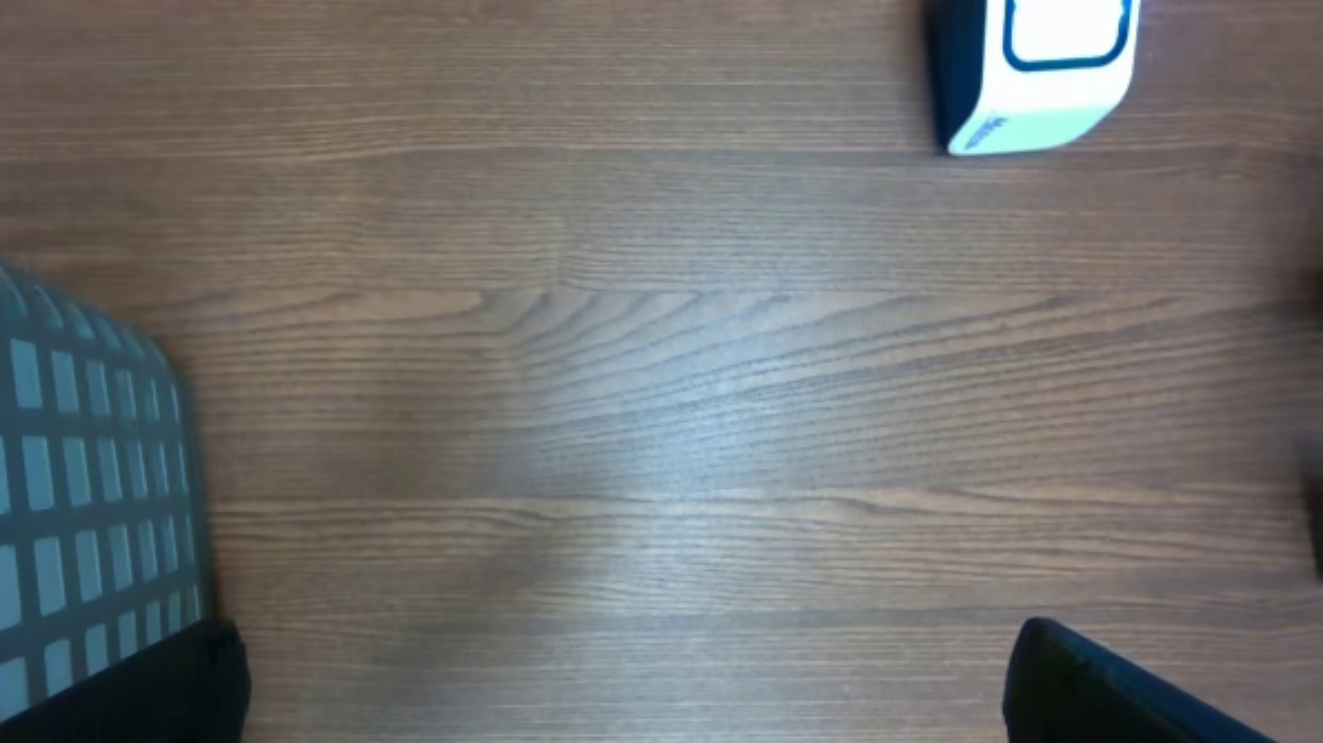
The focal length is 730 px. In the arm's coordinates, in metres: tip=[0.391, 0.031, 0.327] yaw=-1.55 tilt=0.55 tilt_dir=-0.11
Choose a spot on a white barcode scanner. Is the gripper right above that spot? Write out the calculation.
White barcode scanner: at (1035, 56)
Where the gripper would land: (570, 511)
Offset right in the picture ~ 0.251 m
Offset up in the picture ~ 0.254 m
Picture right, in the arm's axes = (cos(yaw), sin(yaw)) = (cos(-1.55), sin(-1.55)) = (0.021, -1.000)
Picture up, in the arm's axes = (-sin(yaw), cos(yaw)) = (1.000, 0.021)
Move = offset right * picture right + offset up * picture up = 0.251 * (0.021, -1.000) + 0.254 * (1.000, 0.021) = (0.259, -0.246) m
New position = tip + move = (0.391, 0.031) + (0.259, -0.246) = (0.650, -0.215) m
Length of the move = sqrt(0.259**2 + (-0.246)**2) = 0.357 m
Lined up (within 0.02 m)? 0.357 >= 0.02, so no
